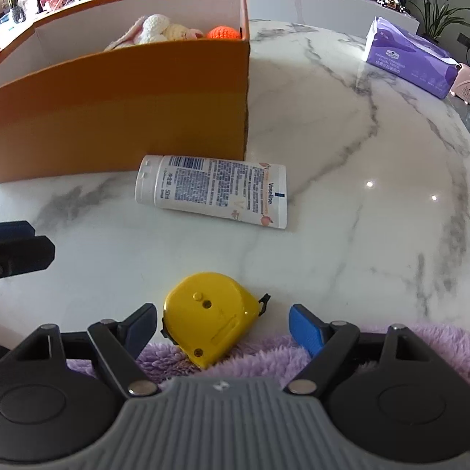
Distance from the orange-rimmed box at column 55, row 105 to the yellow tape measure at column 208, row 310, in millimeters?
That's roughly 176 millimeters.
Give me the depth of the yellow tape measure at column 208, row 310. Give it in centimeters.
Its depth is about 15.1 centimeters.
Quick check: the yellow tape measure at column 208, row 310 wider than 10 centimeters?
No
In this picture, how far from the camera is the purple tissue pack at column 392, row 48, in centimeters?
Roughly 26.8 centimeters from the viewpoint.
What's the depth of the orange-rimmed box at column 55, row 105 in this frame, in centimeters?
The orange-rimmed box at column 55, row 105 sits about 14.8 centimeters away.
